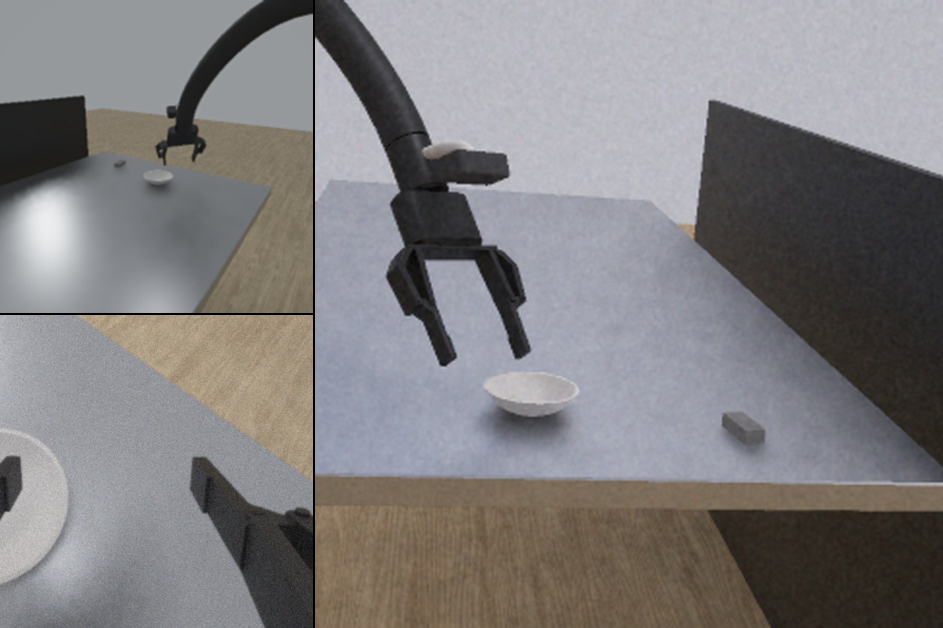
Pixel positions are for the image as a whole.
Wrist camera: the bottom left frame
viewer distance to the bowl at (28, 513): 21.1 cm
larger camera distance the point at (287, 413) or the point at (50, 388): the point at (287, 413)
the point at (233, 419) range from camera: 101.6 cm
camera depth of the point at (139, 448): 24.9 cm
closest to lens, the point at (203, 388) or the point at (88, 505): the point at (88, 505)
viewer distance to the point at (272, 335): 116.8 cm
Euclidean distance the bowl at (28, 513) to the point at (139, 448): 9.4 cm
